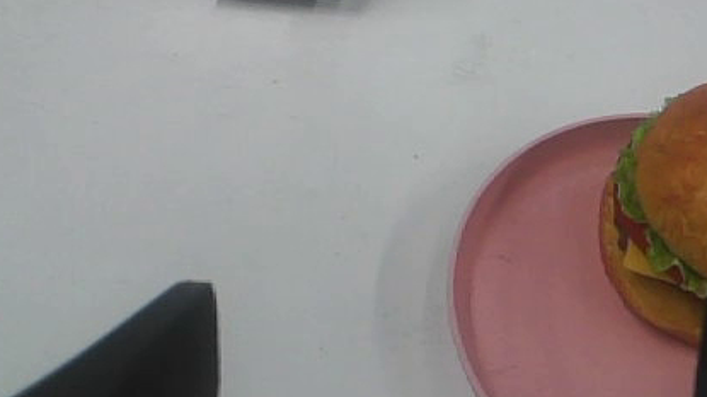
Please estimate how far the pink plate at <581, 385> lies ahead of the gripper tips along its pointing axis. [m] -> 0.203
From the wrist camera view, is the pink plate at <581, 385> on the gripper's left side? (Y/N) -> N
